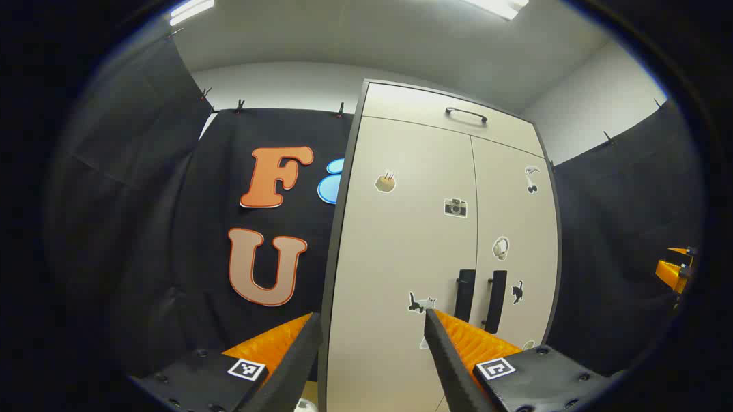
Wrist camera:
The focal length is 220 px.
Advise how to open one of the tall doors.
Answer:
Pull its black vertical handle
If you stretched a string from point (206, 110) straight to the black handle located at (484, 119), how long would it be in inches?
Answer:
44.7
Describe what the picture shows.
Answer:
A fisheye view shows a pale cabinet with black handles and small stickers on its doors, beside a black curtain bearing large letters F and U, with two orange-and-black grippers in the foreground.
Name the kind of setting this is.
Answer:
Indoor room with dark curtains
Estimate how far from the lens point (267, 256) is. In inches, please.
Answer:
28.6
